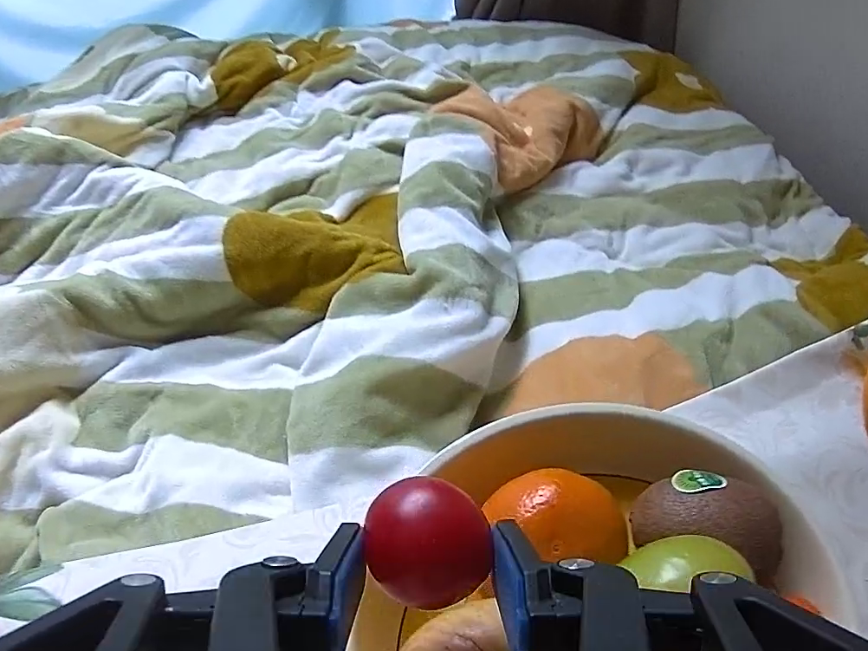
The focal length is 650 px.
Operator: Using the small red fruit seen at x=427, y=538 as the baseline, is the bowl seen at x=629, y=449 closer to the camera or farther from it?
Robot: farther
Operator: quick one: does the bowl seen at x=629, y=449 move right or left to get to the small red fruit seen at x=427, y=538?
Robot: left
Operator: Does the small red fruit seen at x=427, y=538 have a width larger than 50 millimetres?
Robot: no
